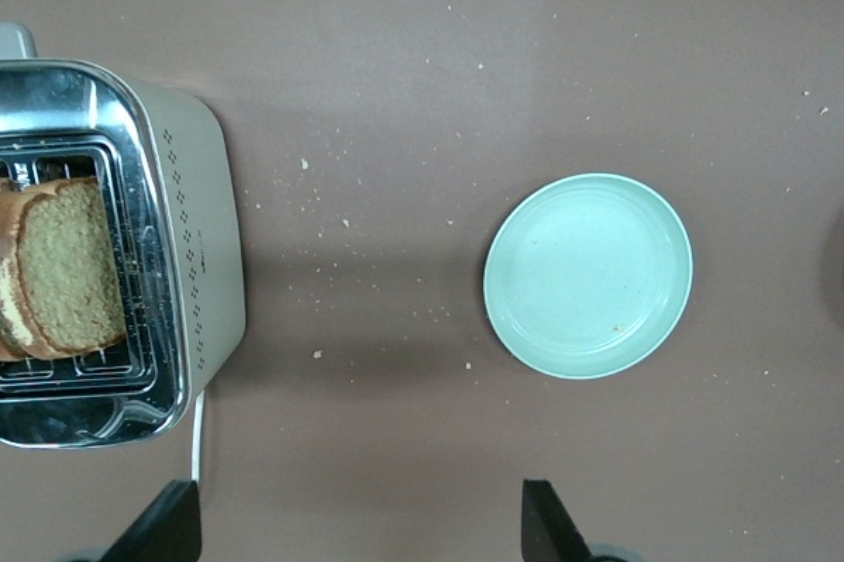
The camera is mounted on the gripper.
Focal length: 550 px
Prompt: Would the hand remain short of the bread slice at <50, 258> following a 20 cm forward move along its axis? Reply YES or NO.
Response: NO

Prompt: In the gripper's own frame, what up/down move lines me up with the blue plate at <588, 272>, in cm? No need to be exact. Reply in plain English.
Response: Move the gripper 4 cm up.

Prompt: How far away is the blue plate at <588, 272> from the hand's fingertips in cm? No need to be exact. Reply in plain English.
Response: Around 42 cm, I'd say.

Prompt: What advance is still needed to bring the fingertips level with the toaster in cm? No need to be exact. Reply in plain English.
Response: About 16 cm.

